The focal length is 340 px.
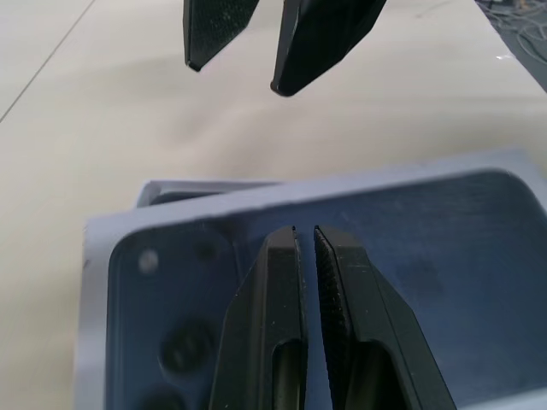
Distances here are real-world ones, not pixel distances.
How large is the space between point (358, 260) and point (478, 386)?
56 mm

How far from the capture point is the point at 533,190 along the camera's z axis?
0.12 meters

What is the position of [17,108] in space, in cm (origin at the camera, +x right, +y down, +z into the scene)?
(-20.7, -7.9, 26.8)

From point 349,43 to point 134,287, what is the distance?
107mm

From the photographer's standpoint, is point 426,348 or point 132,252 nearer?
point 426,348

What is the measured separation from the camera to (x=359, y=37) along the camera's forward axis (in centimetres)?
11.4

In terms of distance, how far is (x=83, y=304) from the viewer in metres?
0.10

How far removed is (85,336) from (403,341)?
0.09m

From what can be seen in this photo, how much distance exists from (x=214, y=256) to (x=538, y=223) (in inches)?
4.33

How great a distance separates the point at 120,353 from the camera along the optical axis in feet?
0.32

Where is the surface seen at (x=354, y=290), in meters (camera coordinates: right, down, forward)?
(0.016, 0.017, 0.066)

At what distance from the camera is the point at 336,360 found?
6.8cm

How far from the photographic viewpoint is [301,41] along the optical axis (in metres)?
0.11

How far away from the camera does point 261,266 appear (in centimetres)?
7.4

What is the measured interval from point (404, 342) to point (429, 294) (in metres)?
0.05

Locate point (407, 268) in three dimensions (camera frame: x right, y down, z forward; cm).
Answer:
(4.3, 2.0, 10.9)

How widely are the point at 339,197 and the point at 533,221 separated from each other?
0.219 feet

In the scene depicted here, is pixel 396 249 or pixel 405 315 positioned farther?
pixel 396 249

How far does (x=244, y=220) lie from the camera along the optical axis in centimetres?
11.8

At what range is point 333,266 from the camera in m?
0.07

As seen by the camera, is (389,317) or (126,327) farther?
(126,327)
